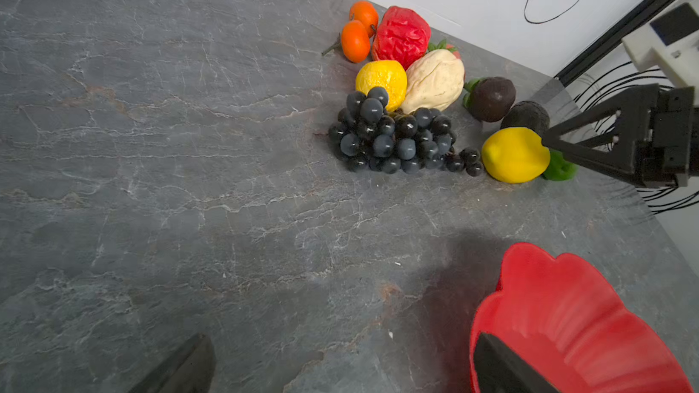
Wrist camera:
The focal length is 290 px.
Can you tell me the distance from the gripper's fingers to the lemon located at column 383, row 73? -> 0.251 m
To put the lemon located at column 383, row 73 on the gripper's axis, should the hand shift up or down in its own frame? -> up
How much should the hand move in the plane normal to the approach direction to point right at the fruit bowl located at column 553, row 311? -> 0.199 m to the right / 0.138 m down
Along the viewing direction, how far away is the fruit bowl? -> 0.272 m
